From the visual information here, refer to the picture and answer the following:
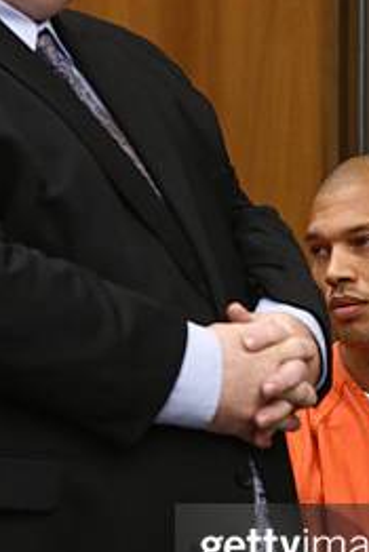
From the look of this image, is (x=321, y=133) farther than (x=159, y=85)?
Yes

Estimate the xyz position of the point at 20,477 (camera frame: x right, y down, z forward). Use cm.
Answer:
(-14, 17, 369)

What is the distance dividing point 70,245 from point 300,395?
0.27 metres

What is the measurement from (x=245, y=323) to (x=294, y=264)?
0.33m

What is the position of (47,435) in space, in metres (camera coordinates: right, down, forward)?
(-0.12, 0.14, 3.75)

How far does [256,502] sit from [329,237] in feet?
7.27

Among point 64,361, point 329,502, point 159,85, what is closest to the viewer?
point 64,361

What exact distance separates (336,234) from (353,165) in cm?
16

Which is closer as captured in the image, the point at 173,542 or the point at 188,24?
the point at 173,542

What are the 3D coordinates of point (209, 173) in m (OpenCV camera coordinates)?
(0.03, -0.10, 4.29)

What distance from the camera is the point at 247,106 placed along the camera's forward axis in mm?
6665

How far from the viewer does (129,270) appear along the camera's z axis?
390 centimetres

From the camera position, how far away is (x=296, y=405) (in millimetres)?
3954

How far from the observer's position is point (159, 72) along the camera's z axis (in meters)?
4.35

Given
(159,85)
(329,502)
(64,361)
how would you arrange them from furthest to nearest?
(329,502)
(159,85)
(64,361)

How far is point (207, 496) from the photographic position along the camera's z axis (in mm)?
3896

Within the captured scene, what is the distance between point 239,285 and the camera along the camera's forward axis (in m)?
4.21

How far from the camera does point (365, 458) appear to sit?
6016 mm

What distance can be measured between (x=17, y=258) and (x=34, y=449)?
0.21 m

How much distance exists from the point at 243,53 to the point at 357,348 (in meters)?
0.68

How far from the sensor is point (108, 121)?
4088 millimetres

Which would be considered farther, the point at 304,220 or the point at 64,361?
the point at 304,220

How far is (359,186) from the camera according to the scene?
6.28 metres
